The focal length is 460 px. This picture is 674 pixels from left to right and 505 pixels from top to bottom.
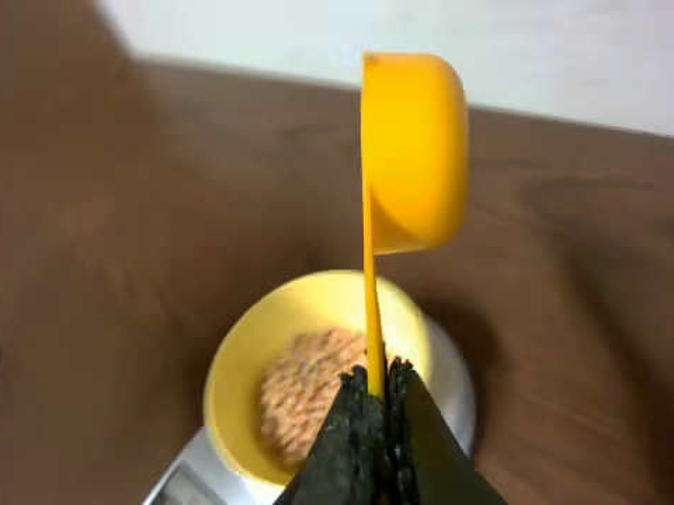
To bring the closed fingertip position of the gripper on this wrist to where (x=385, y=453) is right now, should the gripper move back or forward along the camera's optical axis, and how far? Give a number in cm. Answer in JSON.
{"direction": "back", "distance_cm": 2.7}

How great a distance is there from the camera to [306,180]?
1.578ft

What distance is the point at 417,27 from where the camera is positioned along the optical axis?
1.480ft

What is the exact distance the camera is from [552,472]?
24.5cm

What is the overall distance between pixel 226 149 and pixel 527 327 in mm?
414

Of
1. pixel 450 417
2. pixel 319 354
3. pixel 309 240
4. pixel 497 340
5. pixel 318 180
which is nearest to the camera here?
pixel 450 417

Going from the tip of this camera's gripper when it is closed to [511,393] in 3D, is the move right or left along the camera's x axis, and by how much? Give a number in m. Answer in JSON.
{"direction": "right", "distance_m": 0.103}

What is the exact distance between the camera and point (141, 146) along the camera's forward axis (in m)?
0.637

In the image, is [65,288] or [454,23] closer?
[454,23]

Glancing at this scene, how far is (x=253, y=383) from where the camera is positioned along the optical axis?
0.896 ft

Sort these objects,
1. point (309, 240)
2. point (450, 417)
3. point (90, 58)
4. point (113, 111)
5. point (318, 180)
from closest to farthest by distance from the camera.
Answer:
point (450, 417)
point (309, 240)
point (318, 180)
point (113, 111)
point (90, 58)

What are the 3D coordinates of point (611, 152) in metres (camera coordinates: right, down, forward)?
(0.241, -0.088, 0.381)

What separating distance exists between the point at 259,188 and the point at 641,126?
0.372 meters

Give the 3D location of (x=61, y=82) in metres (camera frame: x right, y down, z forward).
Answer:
(-0.480, -0.298, 0.823)

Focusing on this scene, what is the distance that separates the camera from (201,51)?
73.1 centimetres

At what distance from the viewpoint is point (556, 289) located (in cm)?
31.4

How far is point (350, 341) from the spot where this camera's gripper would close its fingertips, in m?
0.185

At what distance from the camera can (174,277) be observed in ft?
1.461

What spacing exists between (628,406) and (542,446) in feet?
0.184

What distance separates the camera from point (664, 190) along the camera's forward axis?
13.39 inches

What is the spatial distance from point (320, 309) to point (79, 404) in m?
0.237

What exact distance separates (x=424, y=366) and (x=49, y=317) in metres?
0.402

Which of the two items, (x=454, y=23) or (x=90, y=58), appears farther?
(x=90, y=58)

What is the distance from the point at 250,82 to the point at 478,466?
0.593m

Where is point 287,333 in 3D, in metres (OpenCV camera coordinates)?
(-0.031, 0.050, 0.288)

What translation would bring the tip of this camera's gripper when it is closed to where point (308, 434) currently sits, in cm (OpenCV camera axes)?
(-2.2, 6.5, 15.5)

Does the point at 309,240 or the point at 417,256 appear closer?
the point at 417,256
